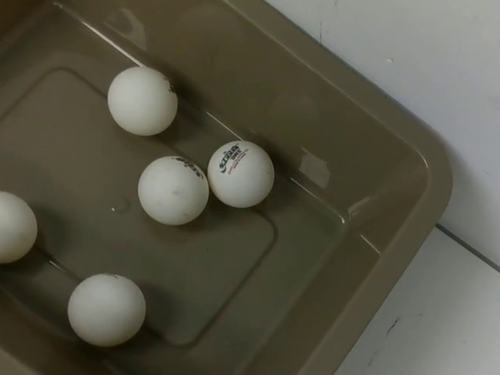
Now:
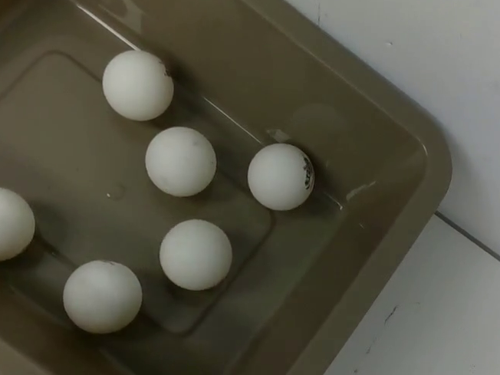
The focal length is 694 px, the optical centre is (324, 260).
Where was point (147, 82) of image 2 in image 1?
[151, 98]
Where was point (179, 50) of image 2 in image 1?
[182, 66]
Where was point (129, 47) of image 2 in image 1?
[133, 63]
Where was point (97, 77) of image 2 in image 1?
[102, 93]
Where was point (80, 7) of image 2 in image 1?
[85, 24]
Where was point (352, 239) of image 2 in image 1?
[354, 252]
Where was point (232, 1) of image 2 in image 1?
[235, 18]
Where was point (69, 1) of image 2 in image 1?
[75, 18]
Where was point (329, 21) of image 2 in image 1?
[330, 37]
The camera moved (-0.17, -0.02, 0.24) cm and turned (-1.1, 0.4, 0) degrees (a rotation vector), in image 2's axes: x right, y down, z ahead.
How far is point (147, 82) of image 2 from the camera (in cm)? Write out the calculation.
Same point in image 1: (151, 98)
Lens distortion: small
Corrected for the turn = (151, 98) rotated by (1.1, -0.4, 0) degrees = (145, 84)
Shift in x = 145 - 147 = -2 px, too small to triangulate
Depth ≈ 41.1 cm
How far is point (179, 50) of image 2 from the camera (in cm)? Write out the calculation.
Same point in image 1: (182, 66)
Lens distortion: small
Corrected for the turn = (182, 66) rotated by (1.1, -0.4, 0) degrees = (176, 51)
Shift in x = 176 - 179 = -3 px, too small to triangulate
Depth ≈ 43.3 cm
